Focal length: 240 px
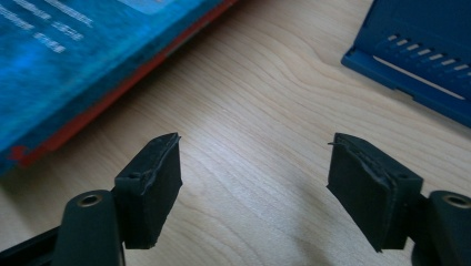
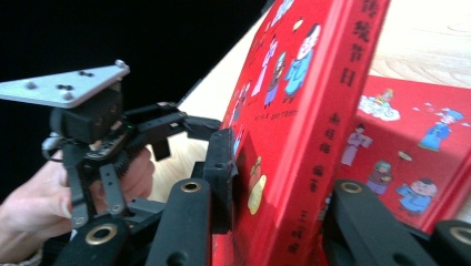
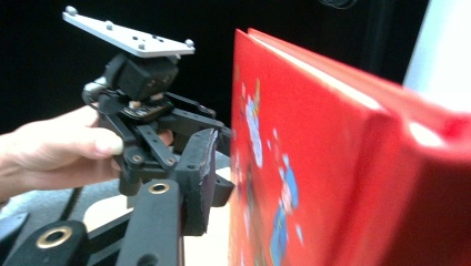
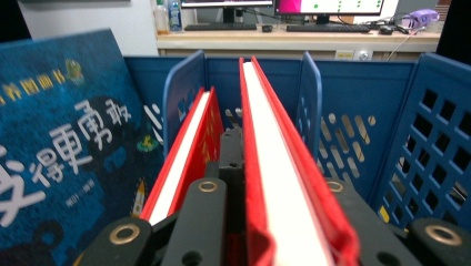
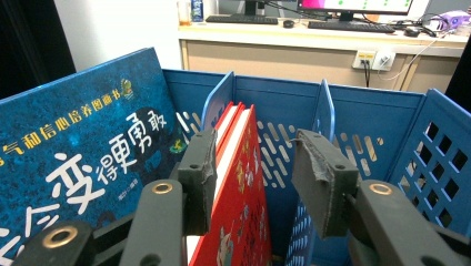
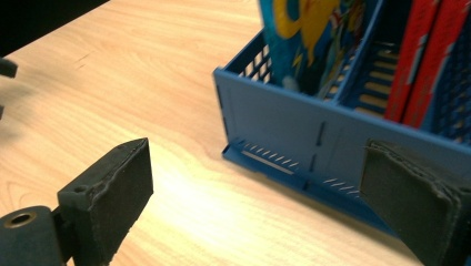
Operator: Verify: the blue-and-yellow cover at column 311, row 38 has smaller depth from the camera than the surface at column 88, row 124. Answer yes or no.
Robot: Yes
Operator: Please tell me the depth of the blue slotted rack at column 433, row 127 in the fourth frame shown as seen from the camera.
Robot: 156 mm
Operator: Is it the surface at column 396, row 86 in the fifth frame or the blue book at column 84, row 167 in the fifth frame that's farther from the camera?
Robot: The surface at column 396, row 86 in the fifth frame
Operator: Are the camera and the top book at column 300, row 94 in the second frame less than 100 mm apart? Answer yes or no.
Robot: Yes
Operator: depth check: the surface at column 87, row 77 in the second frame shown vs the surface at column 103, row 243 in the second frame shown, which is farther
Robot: The surface at column 87, row 77 in the second frame shown
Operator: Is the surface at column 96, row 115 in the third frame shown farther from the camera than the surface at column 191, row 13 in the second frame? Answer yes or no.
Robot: No
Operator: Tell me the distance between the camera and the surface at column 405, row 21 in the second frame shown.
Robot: 252 mm
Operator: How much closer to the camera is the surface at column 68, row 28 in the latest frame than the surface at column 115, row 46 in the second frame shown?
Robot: 644 mm
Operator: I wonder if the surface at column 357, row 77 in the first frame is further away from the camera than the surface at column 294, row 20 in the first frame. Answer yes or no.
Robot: No
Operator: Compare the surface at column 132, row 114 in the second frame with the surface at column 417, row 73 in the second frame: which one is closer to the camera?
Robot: The surface at column 417, row 73 in the second frame
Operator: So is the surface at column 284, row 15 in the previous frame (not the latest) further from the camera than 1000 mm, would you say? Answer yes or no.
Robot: Yes
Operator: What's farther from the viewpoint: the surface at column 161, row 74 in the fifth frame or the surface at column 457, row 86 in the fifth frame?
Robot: The surface at column 457, row 86 in the fifth frame
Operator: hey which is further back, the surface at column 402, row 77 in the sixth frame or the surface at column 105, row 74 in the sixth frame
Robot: The surface at column 105, row 74 in the sixth frame
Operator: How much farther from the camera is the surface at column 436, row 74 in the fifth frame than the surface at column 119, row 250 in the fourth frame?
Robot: 1113 mm
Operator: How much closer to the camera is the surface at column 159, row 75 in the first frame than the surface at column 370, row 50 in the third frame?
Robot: 1150 mm
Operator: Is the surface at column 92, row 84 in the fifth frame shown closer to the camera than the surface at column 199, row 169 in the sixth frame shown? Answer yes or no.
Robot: Yes
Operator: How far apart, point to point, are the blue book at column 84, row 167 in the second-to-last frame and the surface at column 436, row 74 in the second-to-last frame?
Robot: 1511 mm
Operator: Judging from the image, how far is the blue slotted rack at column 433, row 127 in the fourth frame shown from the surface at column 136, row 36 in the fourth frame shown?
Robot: 1420 mm
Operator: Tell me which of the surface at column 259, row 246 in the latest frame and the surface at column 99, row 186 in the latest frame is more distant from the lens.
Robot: The surface at column 259, row 246 in the latest frame
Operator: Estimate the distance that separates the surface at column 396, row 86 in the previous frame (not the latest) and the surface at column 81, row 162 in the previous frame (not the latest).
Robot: 1443 mm
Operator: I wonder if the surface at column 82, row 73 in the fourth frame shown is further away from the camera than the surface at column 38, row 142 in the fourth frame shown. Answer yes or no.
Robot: Yes
